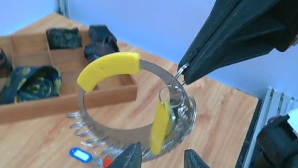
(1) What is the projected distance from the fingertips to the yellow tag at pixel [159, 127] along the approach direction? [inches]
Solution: 1.4 inches.
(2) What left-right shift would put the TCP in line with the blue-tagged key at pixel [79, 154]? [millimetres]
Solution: 167 millimetres left.
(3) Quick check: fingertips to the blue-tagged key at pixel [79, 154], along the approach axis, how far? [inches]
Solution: 8.1 inches.
